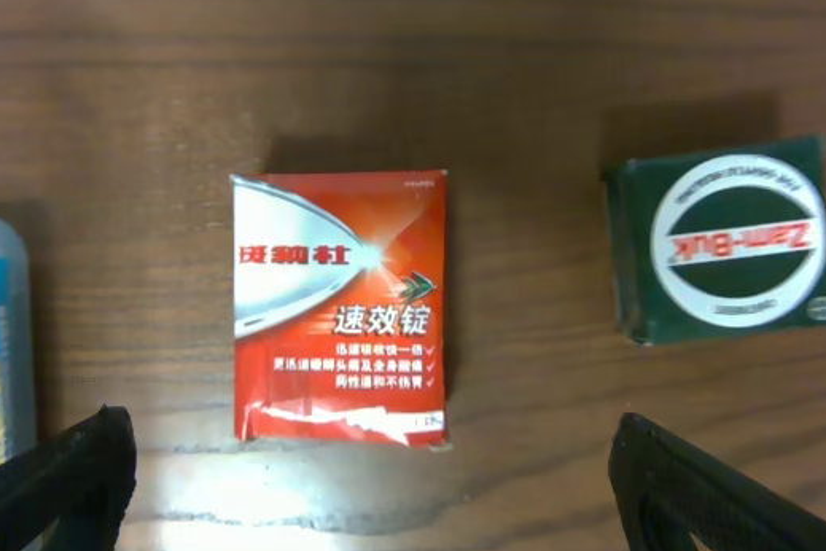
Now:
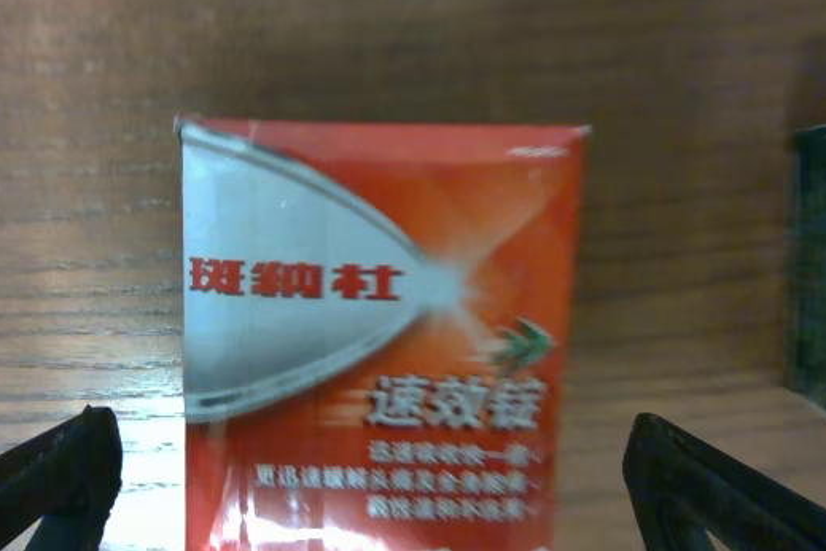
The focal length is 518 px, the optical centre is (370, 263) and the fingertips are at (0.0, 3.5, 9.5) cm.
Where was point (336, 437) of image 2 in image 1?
[317, 341]
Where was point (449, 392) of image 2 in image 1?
[377, 314]
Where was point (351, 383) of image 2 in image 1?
[324, 310]
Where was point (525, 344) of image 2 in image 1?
[417, 286]
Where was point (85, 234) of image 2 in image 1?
[173, 245]
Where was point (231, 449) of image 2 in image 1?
[260, 349]
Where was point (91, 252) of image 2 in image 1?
[177, 256]
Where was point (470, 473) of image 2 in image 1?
[391, 360]
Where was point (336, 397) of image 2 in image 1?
[316, 318]
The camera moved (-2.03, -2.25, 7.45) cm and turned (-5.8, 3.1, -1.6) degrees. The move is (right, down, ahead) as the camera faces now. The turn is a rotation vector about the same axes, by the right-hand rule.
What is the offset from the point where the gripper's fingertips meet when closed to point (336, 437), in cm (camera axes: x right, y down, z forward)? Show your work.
Same point in image 1: (317, 341)
Lens distortion: small
Corrected for the turn = (317, 341) rotated by (5.8, -3.1, 1.6) degrees = (288, 286)
Disparity in y = 286 − 437 = -151 px
Pixels from centre = 286 − 263 = 23 px
Depth = (focal length × move down − pixels from centre × move ahead) / disparity = (518 × (-2.25) − 23 × 7.45) / (-151) = (-1165.5 − 171.35) / (-151) = -1336.85 / (-151) = 8.9 cm
Right of the camera = (x − centre x) × depth / focal length = (336 − 370) × 8.9 / 518 = -0.6 cm
Down from the camera = (y − centre y) × depth / focal length = (437 − 263) × 8.9 / 518 = 3.0 cm
From the fingertips = (right, down, depth) − fingertips = (-0.6, 3.0, 8.9) − (0.0, 3.5, 9.5) = (-0.6, -0.5, -0.6) cm
If I closed now, would that point be between the fingertips? yes
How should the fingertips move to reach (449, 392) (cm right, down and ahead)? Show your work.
Same point in image 1: (377, 314)
Lens distortion: small
Corrected for the turn = (377, 314) rotated by (5.8, -3.1, 1.6) degrees = (348, 261)
Disparity in y = 261 − 392 = -131 px
Pixels from centre = 261 − 263 = -2 px
Depth = (focal length × move down − pixels from centre × move ahead) / disparity = (518 × (-2.25) − (-2) × 7.45) / (-131) = (-1165.5 − (-14.9)) / (-131) = -1150.6 / (-131) = 8.8 cm
Right of the camera = (x − centre x) × depth / focal length = (449 − 370) × 8.8 / 518 = 1.3 cm
Down from the camera = (y − centre y) × depth / focal length = (392 − 263) × 8.8 / 518 = 2.2 cm
From the fingertips = (right, down, depth) − fingertips = (1.3, 2.2, 8.8) − (0.0, 3.5, 9.5) = (1.3, -1.3, -0.7) cm
If I closed now, would that point be between the fingertips? maybe
